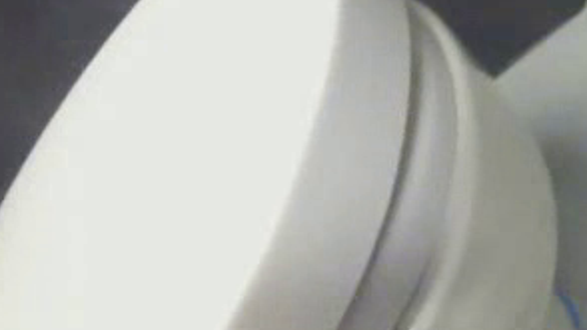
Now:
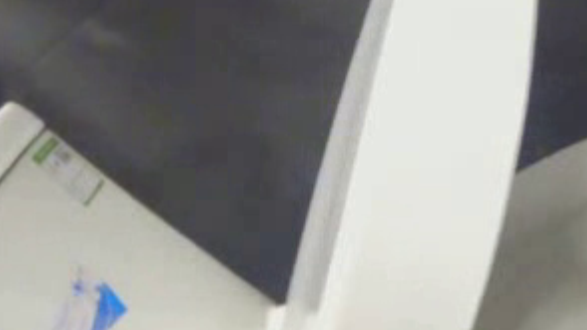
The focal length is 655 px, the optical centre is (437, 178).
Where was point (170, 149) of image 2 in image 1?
out of view
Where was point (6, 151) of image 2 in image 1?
out of view
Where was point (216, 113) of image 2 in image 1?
out of view
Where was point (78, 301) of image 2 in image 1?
out of view
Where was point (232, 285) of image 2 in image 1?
out of view
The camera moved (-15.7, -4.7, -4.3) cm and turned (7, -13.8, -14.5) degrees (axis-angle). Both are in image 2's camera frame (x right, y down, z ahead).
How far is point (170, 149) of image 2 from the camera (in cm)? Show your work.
In image 1: out of view, so can't triangulate
Depth ≈ 77.0 cm
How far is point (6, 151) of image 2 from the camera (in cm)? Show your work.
In image 1: out of view, so can't triangulate
Depth ≈ 42.8 cm
